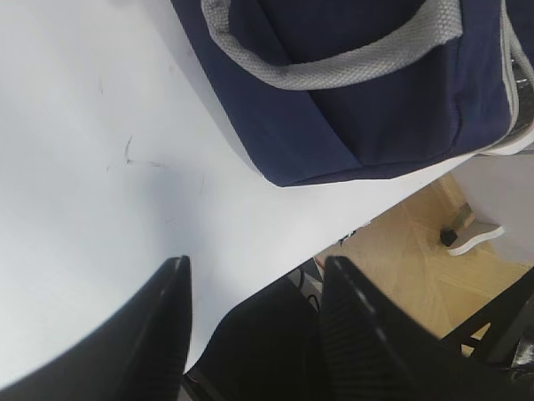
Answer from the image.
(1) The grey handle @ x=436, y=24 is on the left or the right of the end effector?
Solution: My answer: right.
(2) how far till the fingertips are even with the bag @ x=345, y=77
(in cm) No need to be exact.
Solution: About 12 centimetres.
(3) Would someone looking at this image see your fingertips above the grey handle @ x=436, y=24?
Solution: No.
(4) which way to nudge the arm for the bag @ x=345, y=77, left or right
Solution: For the bag @ x=345, y=77, it's right.
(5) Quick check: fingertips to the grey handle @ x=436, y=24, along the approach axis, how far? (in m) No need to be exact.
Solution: Something like 0.09 metres.
